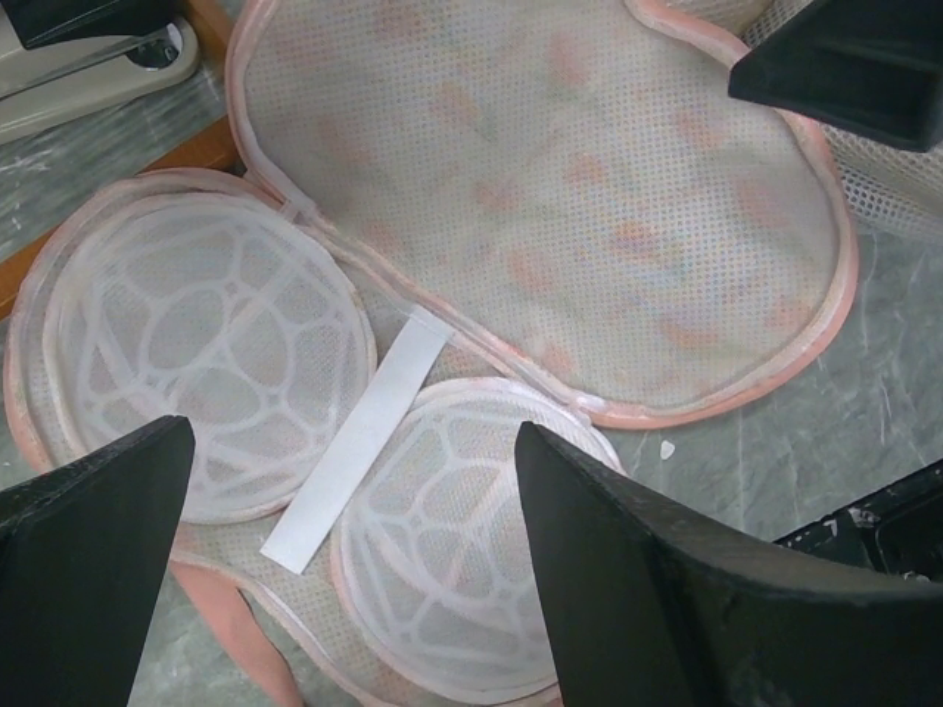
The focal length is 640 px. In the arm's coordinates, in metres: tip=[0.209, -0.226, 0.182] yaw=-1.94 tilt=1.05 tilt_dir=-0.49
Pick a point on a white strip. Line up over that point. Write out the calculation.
White strip: pixel (351, 452)
Where the gripper would land: (296, 440)
Gap right in the image ≈ 0.026 m
Gap up in the image ≈ -0.005 m
Image right, in the arm's axes = (cos(yaw), sin(yaw)) = (cos(-1.94), sin(-1.94)) = (-0.361, -0.933)
Image up, in the arm's axes = (-sin(yaw), cos(yaw)) = (0.933, -0.361)
Move = gap right · image right + gap up · image up = 0.026 · (-0.361, -0.933) + (-0.005) · (0.933, -0.361) = (-0.014, -0.022) m
Goal = tip + move = (0.209, -0.226) + (-0.014, -0.022) = (0.195, -0.248) m
Length of the move = √((-0.014)² + (-0.022)²) = 0.026 m
Already lined up (within 0.02 m)? 0.026 ≥ 0.02, so no
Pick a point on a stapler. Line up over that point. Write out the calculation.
Stapler: pixel (30, 62)
Where the gripper would land: (296, 440)
Gap right in the image ≈ -0.119 m
Gap up in the image ≈ 0.155 m
Image right, in the arm's axes = (cos(yaw), sin(yaw)) = (cos(-1.94), sin(-1.94)) = (-0.361, -0.933)
Image up, in the arm's axes = (-sin(yaw), cos(yaw)) = (0.933, -0.361)
Move = gap right · image right + gap up · image up = -0.119 · (-0.361, -0.933) + 0.155 · (0.933, -0.361) = (0.188, 0.055) m
Goal = tip + move = (0.209, -0.226) + (0.188, 0.055) = (0.397, -0.171) m
Length of the move = √(0.188² + 0.055²) = 0.196 m
Already lined up (within 0.02 m)? 0.196 ≥ 0.02, so no
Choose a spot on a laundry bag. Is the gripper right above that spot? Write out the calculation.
Laundry bag: pixel (516, 190)
Where the gripper would land: (296, 440)
Gap right in the image ≈ 0.107 m
Gap up in the image ≈ 0.128 m
Image right, in the arm's axes = (cos(yaw), sin(yaw)) = (cos(-1.94), sin(-1.94)) = (-0.361, -0.933)
Image up, in the arm's axes = (-sin(yaw), cos(yaw)) = (0.933, -0.361)
Move = gap right · image right + gap up · image up = 0.107 · (-0.361, -0.933) + 0.128 · (0.933, -0.361) = (0.081, -0.146) m
Goal = tip + move = (0.209, -0.226) + (0.081, -0.146) = (0.290, -0.372) m
Length of the move = √(0.081² + (-0.146)²) = 0.167 m
Lined up (within 0.02 m)? 0.167 ≥ 0.02, so no
